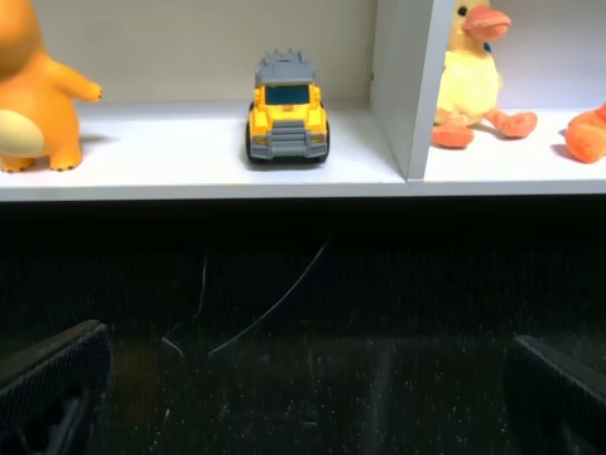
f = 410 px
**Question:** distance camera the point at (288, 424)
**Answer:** Maybe 0.239 metres.

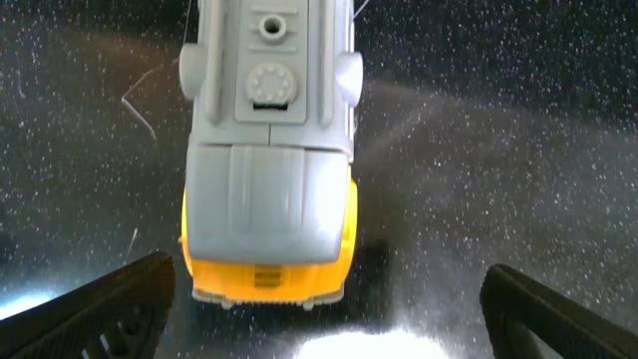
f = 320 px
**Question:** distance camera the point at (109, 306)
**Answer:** Maybe 0.079 metres.

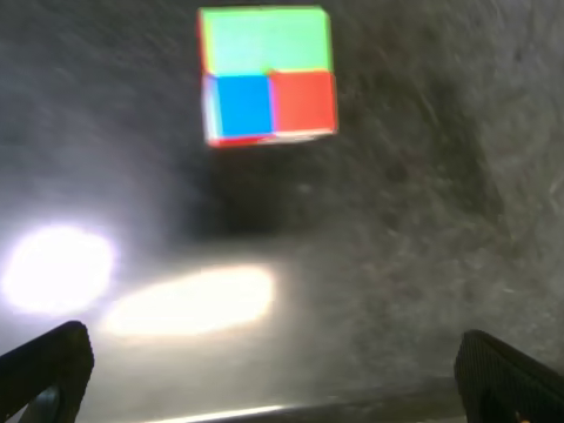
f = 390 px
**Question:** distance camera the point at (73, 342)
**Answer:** Maybe 0.087 metres.

